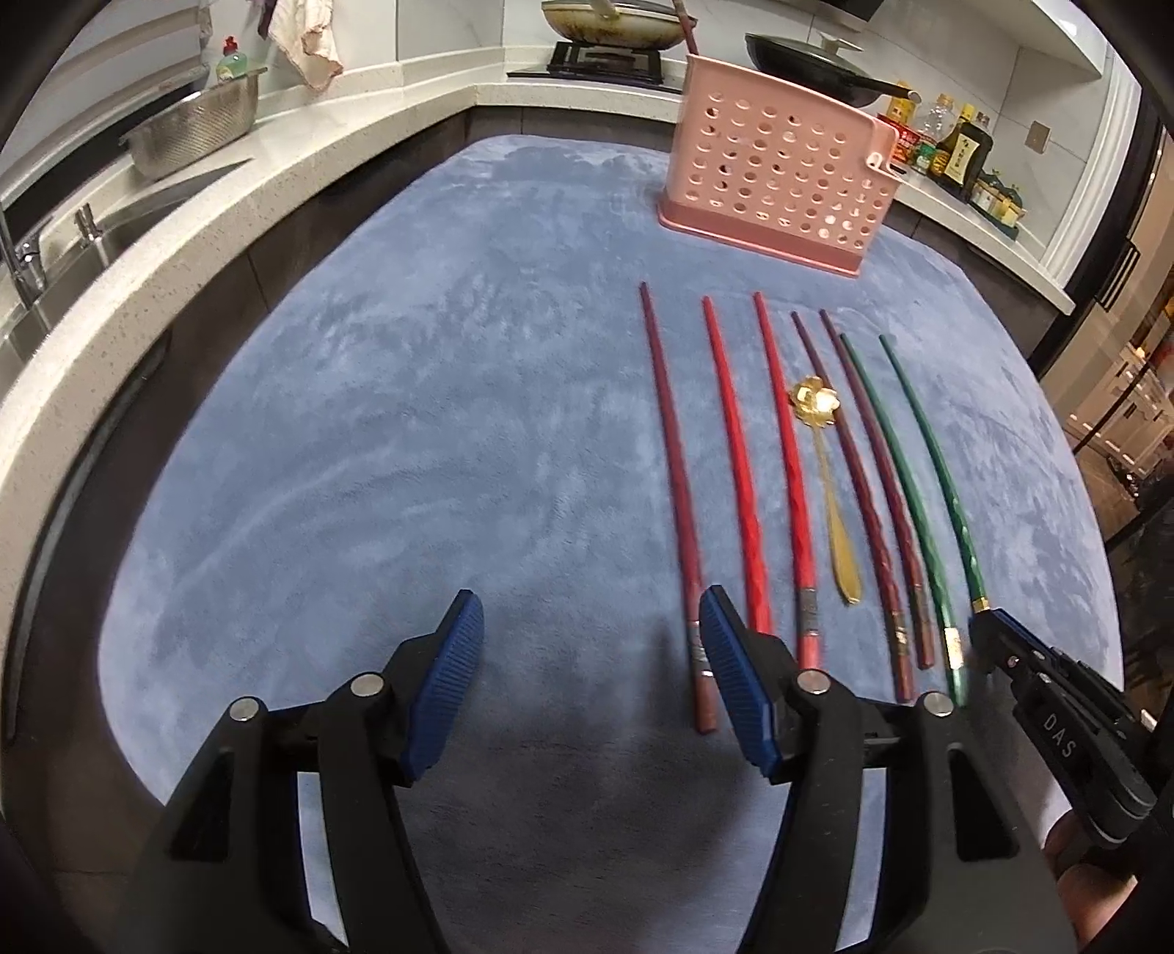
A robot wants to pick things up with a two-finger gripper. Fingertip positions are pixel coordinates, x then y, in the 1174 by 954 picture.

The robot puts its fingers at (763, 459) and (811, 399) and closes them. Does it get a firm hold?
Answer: No

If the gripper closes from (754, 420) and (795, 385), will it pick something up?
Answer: No

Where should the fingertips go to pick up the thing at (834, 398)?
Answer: [[773, 357], [858, 456]]

